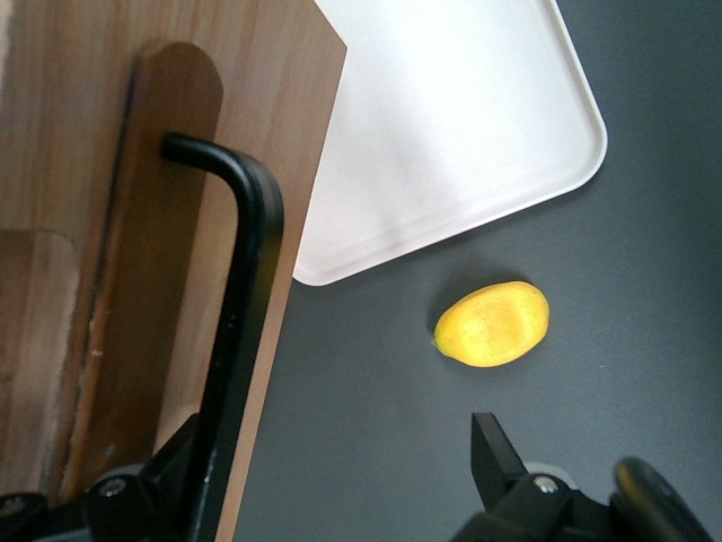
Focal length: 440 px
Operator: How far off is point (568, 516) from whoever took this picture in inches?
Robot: approximately 3.5 in
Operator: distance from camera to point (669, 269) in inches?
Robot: approximately 12.0 in
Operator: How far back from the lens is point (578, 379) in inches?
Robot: approximately 12.9 in
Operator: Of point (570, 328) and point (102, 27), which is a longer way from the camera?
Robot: point (570, 328)
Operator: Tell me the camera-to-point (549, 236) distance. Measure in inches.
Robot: approximately 12.8 in
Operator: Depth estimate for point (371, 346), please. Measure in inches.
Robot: approximately 14.7 in
